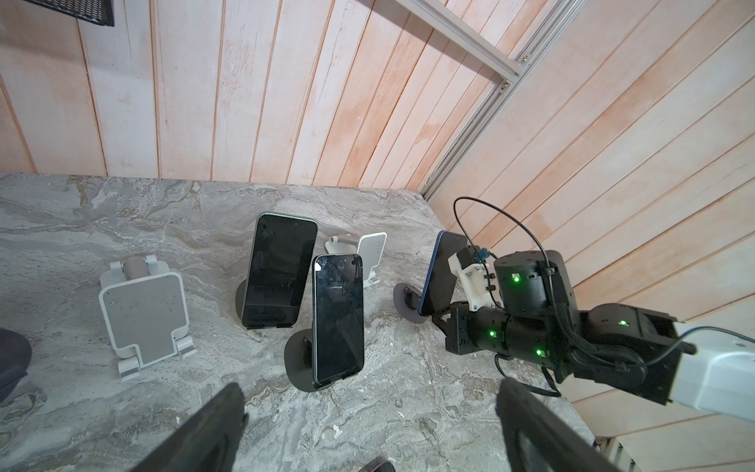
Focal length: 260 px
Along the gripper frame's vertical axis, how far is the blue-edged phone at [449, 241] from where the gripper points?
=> down by 12 cm
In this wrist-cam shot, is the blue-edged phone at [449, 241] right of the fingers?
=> yes
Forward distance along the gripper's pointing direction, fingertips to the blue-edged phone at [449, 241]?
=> around 35 cm
